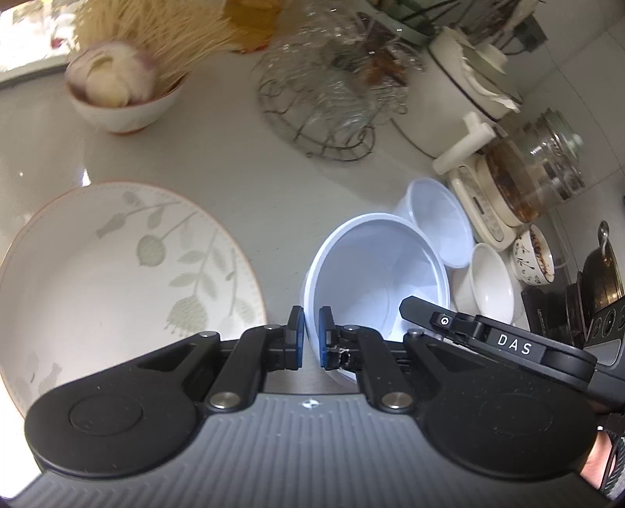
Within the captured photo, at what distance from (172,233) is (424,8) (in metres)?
0.573

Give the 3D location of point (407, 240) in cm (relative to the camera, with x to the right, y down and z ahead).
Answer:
(6.8, -0.3, 20.2)

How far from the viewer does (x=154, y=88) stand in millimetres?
178

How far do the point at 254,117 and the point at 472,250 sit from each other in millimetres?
305

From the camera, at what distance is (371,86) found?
0.830 feet

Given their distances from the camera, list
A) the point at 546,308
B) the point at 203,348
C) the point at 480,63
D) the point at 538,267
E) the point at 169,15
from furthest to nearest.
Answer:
the point at 546,308
the point at 538,267
the point at 480,63
the point at 169,15
the point at 203,348

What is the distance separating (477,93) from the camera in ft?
1.053

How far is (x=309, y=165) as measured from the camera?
12.44 inches

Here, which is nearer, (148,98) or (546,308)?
(148,98)

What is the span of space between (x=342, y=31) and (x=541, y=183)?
37.4cm

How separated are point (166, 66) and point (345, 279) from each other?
8.71 inches

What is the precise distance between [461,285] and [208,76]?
0.399 meters

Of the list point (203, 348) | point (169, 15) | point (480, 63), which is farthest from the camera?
point (480, 63)

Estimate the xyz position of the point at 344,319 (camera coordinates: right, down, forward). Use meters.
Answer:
(0.022, 0.050, 0.191)

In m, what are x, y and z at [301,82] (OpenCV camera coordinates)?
(-0.010, -0.162, 0.260)

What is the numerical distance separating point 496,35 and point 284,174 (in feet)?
1.705

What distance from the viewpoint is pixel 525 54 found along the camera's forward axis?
54.1cm

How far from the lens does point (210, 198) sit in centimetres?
24.7

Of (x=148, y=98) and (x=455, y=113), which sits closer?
(x=148, y=98)

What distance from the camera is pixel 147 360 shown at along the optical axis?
7.1 centimetres

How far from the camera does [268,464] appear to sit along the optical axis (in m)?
0.040

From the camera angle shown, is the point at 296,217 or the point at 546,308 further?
the point at 546,308

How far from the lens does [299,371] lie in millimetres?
223
